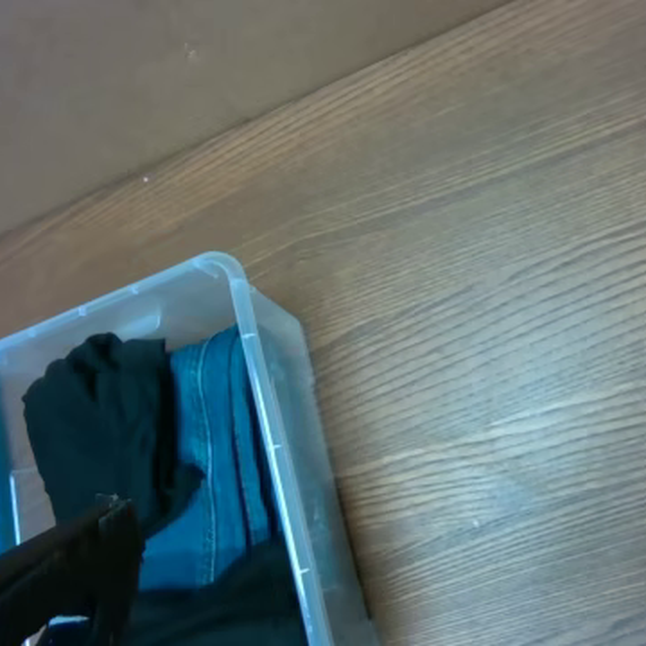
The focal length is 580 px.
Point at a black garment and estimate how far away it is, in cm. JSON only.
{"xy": [101, 397], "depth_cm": 45.1}
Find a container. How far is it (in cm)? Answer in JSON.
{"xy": [185, 304], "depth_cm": 47.0}
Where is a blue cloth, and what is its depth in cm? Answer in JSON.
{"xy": [225, 523], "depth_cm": 45.7}
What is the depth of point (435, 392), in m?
0.503
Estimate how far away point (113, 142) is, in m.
0.595
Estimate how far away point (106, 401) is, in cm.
45.0
